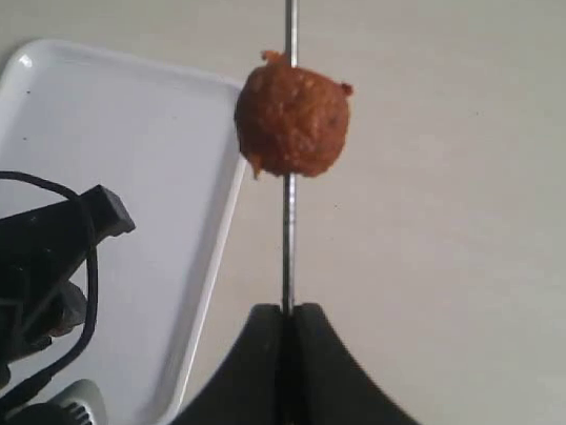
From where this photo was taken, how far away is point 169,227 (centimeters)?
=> Somewhere near 36.7cm.
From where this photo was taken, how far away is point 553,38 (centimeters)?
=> Somewhere near 42.0cm.
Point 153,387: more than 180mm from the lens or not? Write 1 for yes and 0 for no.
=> 1
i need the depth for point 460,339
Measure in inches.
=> It's 13.8in away.
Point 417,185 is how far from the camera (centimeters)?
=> Around 38.0cm.
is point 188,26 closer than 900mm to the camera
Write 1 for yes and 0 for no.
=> 1
